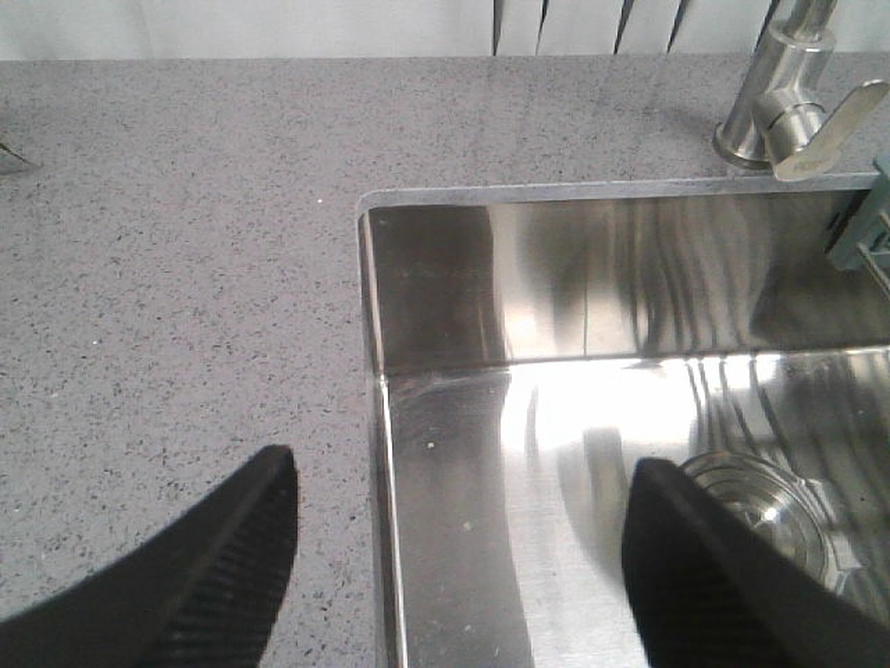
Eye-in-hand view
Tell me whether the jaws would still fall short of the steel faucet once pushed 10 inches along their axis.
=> Yep
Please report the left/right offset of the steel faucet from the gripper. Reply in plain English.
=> About 9.0 inches right, I think.
